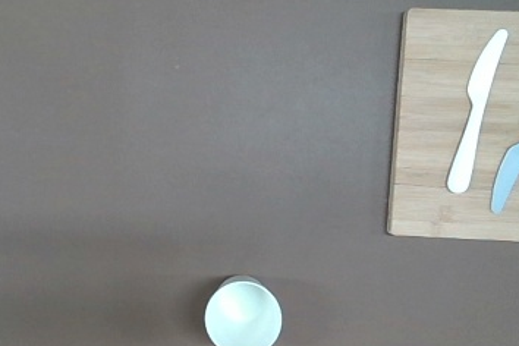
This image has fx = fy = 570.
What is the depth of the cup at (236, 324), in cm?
56.2
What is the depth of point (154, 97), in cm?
61.9
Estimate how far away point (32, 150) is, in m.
0.631
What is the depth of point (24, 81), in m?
0.624
